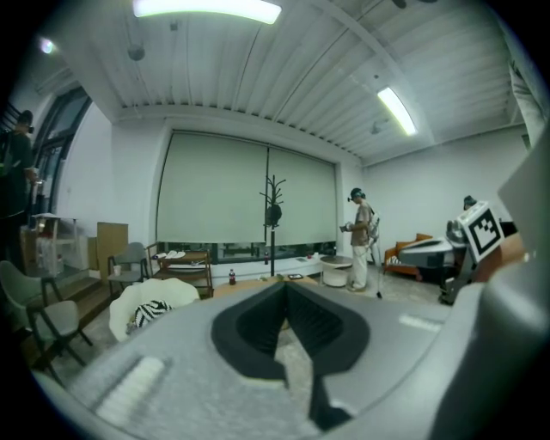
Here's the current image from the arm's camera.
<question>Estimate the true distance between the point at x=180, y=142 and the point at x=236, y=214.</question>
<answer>1.51m</answer>
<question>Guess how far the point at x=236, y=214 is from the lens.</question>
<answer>1.96m</answer>
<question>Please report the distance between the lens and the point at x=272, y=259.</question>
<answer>1.65m</answer>
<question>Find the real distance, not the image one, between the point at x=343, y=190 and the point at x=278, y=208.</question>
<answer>1.82m</answer>
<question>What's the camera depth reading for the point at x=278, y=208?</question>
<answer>1.70m</answer>
